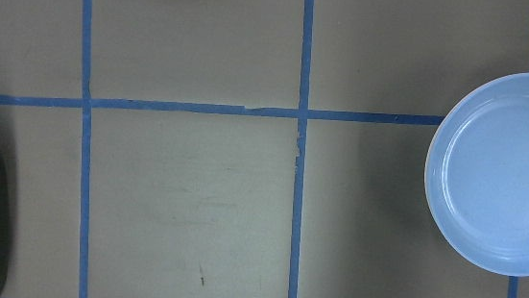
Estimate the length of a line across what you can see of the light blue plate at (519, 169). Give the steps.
True size: about 20.5 cm
Opposite edges: (519, 74), (519, 275)
Size in the image = 275 - 74 = 201 px
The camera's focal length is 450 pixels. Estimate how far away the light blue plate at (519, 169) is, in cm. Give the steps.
Depth = focal length * true size / size in the image = 450 * 20.5 / 201 = 45.9 cm
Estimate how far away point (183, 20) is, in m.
0.484
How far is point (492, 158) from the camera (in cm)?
47.1
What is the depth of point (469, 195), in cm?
47.4
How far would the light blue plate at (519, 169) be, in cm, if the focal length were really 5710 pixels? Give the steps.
Depth = focal length * true size / size in the image = 5710 * 20.5 / 201 = 582.4 cm
